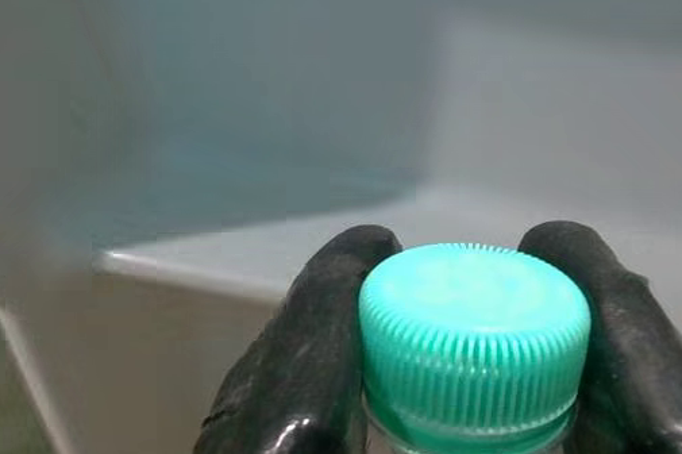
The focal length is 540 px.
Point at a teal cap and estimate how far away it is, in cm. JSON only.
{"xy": [474, 347], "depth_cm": 6.1}
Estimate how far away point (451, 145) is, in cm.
19.3
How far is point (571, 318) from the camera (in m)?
0.065
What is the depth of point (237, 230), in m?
0.172
